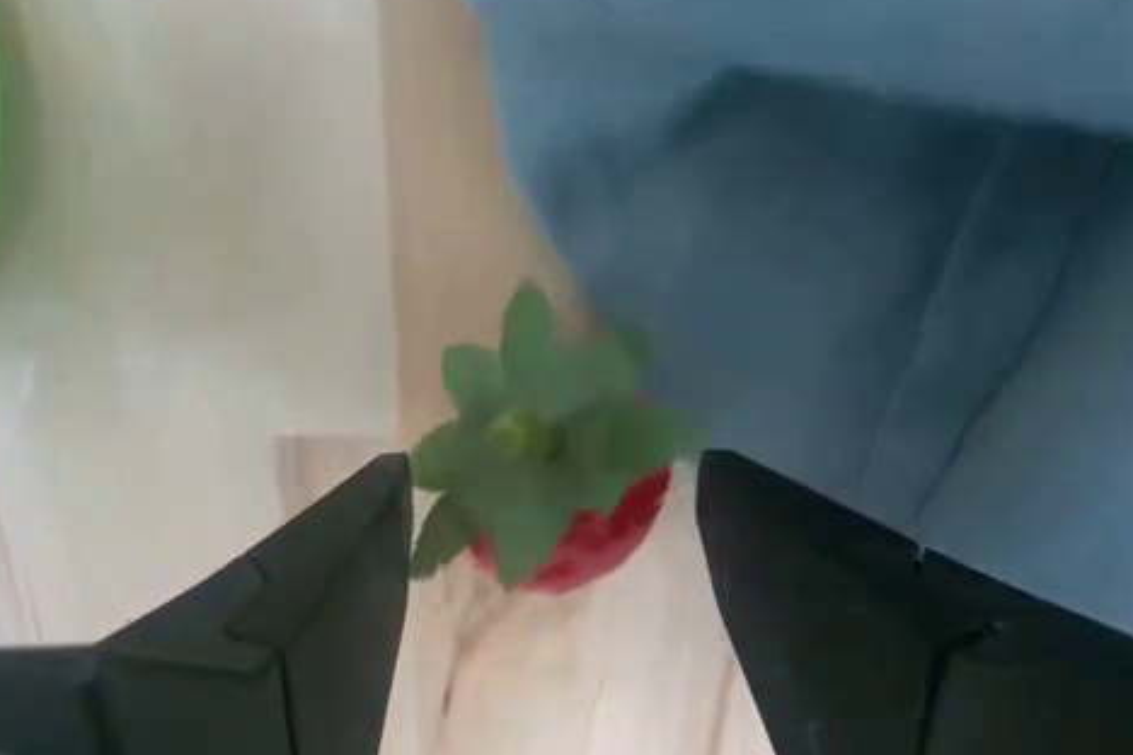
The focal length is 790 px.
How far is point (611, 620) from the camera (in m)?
0.135
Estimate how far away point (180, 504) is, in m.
0.131
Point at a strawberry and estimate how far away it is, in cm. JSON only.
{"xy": [548, 494], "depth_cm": 10.9}
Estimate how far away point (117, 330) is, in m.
0.123
